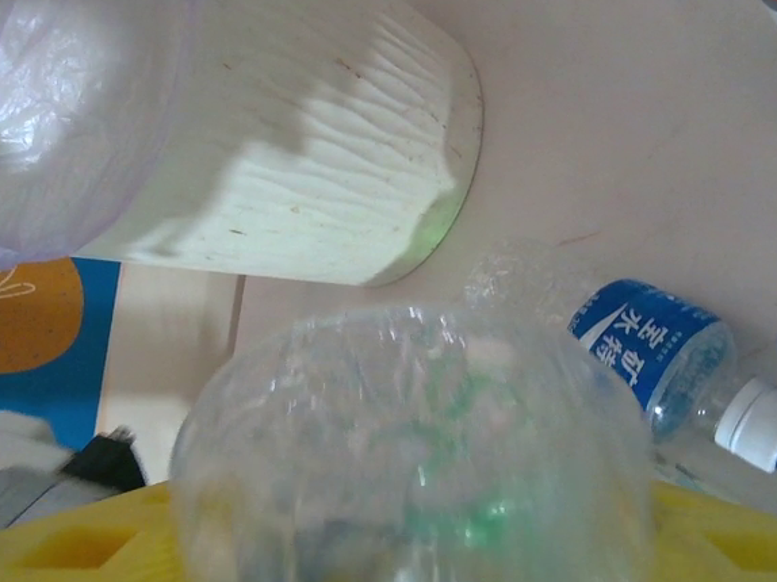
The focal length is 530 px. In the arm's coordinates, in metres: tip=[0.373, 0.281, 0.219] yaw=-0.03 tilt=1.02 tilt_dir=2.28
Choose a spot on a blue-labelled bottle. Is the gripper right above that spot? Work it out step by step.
Blue-labelled bottle: pixel (669, 348)
Where the gripper would land: (736, 460)
Offset right in the image ≈ -0.013 m
Offset up in the image ≈ 0.043 m
Image right, in the arm's axes = (cos(yaw), sin(yaw)) = (cos(-0.03), sin(-0.03)) = (1.000, -0.030)
Image up, in the arm's axes = (-sin(yaw), cos(yaw)) = (0.030, 1.000)
Move = offset right × image right + offset up × image up = -0.013 × (1.000, -0.030) + 0.043 × (0.030, 1.000) = (-0.012, 0.043) m
New position = tip + move = (0.373, 0.281) + (-0.012, 0.043) = (0.361, 0.324) m
Length of the move = √((-0.012)² + 0.043²) = 0.045 m
Lined up (within 0.02 m)? 0.045 ≥ 0.02, so no
